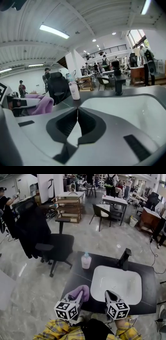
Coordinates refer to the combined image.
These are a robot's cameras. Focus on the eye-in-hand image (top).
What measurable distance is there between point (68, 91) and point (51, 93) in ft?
1.52

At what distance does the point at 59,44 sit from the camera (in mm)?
2176

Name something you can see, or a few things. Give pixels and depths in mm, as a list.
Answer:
- dispenser [74,90]: 334 mm

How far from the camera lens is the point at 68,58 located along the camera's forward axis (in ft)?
11.70

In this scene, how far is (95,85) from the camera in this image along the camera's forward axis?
110.72 inches

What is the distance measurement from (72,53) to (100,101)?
334.8 cm

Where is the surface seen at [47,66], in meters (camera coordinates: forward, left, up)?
(3.999, 3.491, 1.691)

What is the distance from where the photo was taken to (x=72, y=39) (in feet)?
6.93

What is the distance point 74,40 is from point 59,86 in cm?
283.2

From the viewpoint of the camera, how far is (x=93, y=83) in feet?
9.35

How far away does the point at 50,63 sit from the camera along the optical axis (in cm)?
392.3

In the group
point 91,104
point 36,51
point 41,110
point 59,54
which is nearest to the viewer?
point 41,110

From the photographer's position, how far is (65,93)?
1.17 m

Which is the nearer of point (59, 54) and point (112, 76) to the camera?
point (112, 76)

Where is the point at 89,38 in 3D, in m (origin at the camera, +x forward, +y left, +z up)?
(2.150, -0.384, 2.404)

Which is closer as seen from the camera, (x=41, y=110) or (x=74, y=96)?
(x=41, y=110)

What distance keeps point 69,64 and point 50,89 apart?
3172 mm

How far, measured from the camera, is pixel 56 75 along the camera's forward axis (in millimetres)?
1129
